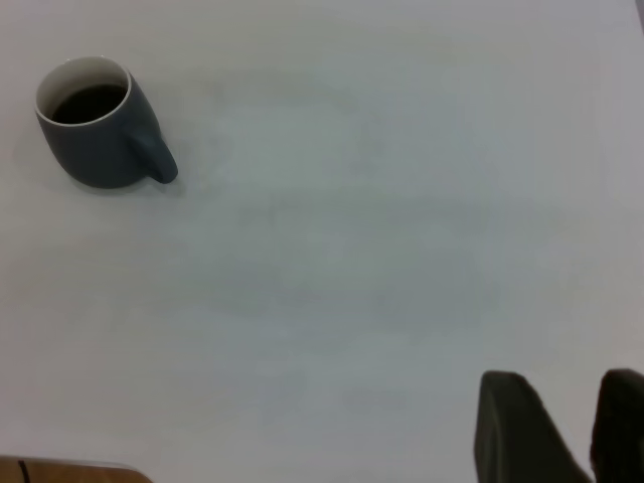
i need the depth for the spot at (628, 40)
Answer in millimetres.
Roughly 752 mm.
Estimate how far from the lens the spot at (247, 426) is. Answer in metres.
0.522 m from the camera.
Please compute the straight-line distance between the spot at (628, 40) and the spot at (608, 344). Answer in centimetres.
Straight line: 40.6 cm.
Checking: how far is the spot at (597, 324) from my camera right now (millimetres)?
About 573 mm from the camera.
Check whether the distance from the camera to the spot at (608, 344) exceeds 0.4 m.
yep
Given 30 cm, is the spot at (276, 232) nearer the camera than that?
nope
